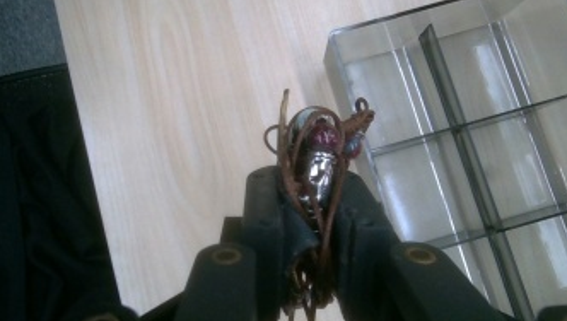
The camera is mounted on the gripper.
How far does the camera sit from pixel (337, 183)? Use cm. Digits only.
9
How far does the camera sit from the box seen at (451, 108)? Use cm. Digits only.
23
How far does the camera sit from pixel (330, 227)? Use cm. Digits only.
8
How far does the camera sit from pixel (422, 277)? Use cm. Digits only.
6
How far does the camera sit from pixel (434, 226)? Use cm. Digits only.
22
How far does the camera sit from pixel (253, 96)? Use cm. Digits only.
23
